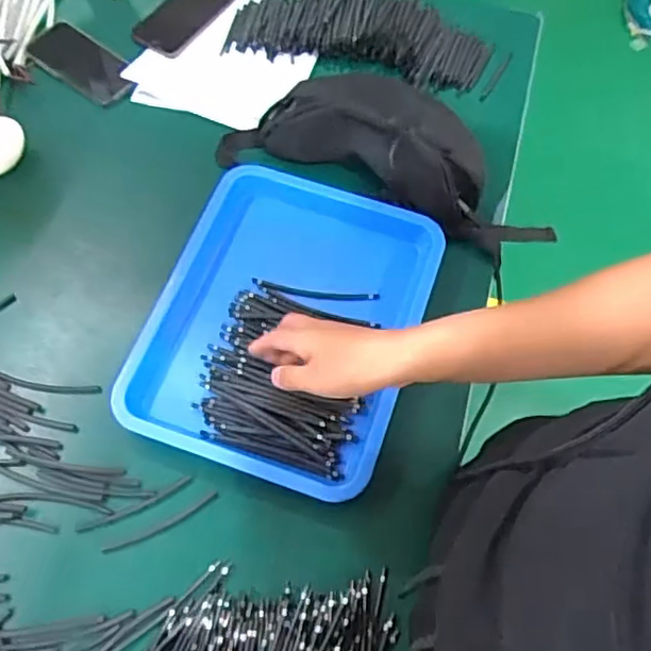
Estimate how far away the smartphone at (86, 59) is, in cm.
84.3
